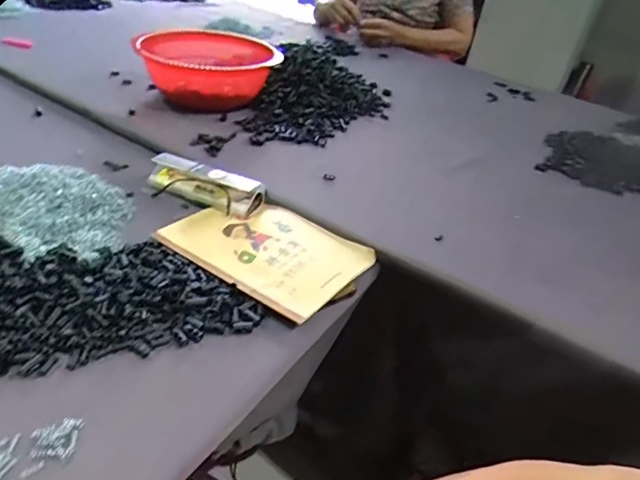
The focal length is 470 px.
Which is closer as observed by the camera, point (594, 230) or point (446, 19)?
point (594, 230)

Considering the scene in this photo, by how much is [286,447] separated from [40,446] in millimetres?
604

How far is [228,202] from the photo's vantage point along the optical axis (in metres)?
0.579

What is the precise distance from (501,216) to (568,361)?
410mm

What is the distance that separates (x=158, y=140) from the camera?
719 millimetres

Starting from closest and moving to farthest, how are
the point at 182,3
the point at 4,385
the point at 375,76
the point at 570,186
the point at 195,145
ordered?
1. the point at 4,385
2. the point at 195,145
3. the point at 570,186
4. the point at 375,76
5. the point at 182,3

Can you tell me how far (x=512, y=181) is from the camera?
2.589 ft

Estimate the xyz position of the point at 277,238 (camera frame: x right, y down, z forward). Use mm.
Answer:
(-48, -1, 534)

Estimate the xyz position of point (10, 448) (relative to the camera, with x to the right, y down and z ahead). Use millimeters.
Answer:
(-211, 142, 321)

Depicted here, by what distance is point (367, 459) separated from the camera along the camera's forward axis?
0.803 meters

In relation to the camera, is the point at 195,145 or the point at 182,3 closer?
the point at 195,145

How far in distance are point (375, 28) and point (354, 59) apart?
9.7cm

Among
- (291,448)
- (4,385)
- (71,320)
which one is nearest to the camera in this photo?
(4,385)

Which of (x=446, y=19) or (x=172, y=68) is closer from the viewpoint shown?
(x=172, y=68)

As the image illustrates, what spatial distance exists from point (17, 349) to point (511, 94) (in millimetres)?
1094

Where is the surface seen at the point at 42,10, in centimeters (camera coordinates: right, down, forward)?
(-74.5, -61.7, 126.5)

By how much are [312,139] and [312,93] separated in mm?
122

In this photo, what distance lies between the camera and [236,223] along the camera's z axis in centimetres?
55.4

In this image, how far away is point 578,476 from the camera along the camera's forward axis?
1.027 feet

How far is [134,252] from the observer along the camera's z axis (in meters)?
0.494

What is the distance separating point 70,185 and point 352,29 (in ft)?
3.380

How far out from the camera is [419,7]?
4.800ft

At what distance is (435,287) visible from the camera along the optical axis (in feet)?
1.681
